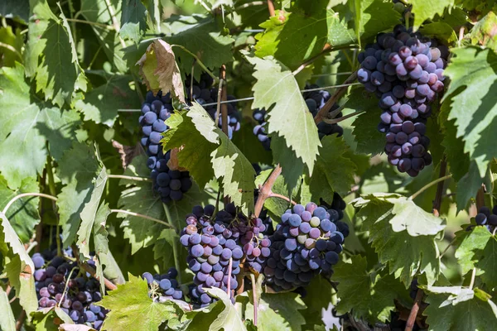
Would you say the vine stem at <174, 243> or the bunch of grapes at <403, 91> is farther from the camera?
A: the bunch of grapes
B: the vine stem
B: the vine stem

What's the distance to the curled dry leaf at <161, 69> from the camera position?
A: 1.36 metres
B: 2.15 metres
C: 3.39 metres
A: 1.36 metres

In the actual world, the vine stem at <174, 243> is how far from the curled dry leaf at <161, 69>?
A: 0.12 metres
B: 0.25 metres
B: 0.25 metres

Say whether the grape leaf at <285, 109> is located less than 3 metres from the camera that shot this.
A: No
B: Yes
B: Yes

